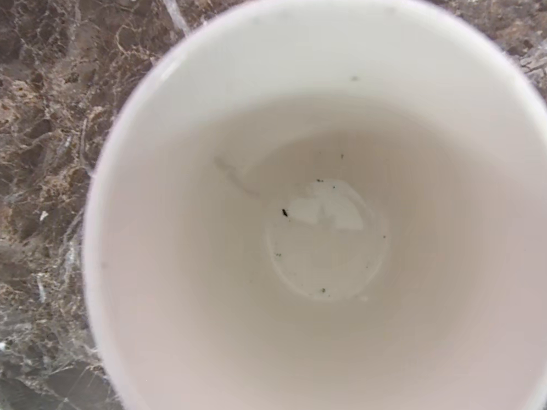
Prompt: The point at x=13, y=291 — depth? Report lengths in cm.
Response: Approx. 18.7 cm.

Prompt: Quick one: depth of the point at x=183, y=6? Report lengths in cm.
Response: Approx. 18.5 cm.

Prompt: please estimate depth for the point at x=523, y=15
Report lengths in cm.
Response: Approx. 16.4 cm.

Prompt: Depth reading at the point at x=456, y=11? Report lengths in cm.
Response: Approx. 16.8 cm.

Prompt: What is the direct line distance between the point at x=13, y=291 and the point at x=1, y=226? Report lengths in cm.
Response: Approx. 2.9 cm.

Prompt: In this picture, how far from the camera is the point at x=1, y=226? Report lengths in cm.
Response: Approx. 19.0 cm.

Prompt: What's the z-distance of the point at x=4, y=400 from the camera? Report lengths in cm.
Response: Approx. 18.4 cm.

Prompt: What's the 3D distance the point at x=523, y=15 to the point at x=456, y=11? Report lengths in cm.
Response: Approx. 3.0 cm.

